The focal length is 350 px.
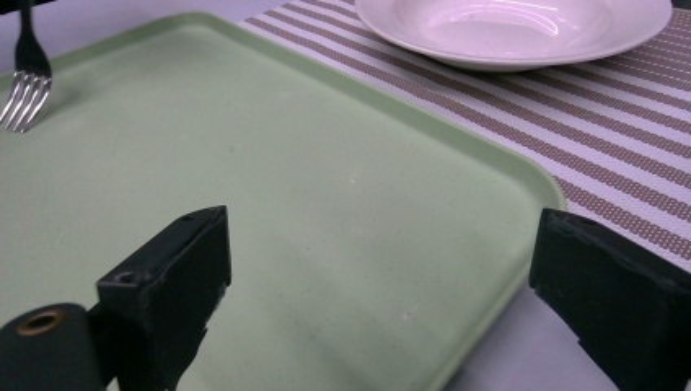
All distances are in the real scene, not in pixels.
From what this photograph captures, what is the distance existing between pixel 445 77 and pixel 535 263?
7.44 inches

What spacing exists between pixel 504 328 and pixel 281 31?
0.30 m

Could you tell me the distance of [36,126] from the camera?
24.9 cm

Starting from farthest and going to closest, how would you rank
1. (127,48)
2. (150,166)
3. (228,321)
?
(127,48)
(150,166)
(228,321)

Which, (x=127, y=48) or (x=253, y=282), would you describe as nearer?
(x=253, y=282)

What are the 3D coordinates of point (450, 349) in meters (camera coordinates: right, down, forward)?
(0.038, 0.055, 0.126)

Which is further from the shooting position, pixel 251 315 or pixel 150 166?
pixel 150 166

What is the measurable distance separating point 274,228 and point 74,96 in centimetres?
22.2

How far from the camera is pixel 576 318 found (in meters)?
0.08

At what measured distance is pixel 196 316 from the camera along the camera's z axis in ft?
0.24

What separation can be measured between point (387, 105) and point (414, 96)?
0.03 metres

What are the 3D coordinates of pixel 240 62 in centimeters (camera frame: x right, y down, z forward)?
(-8.4, -10.9, 28.6)

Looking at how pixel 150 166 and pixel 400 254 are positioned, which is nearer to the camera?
pixel 400 254

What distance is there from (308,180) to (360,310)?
78 millimetres

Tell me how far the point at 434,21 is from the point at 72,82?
304mm

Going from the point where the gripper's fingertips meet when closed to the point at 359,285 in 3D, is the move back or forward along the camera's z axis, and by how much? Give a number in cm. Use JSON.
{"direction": "forward", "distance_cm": 3.4}

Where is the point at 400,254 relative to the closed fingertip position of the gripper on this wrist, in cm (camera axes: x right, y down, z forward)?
(1.5, 1.7, 4.2)

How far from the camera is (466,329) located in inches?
5.15

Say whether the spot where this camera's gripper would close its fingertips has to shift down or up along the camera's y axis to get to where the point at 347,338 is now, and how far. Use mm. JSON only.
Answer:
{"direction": "down", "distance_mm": 45}

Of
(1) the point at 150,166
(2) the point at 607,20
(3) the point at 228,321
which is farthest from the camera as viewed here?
(2) the point at 607,20

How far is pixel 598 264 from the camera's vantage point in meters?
0.07

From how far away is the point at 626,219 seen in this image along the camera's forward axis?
160 mm

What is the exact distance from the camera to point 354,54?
283 mm

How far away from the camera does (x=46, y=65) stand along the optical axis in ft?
0.86

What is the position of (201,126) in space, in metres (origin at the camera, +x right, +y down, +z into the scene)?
(-0.094, -0.046, 0.231)

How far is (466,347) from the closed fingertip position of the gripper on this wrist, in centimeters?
5.5

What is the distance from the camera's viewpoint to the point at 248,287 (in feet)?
0.49
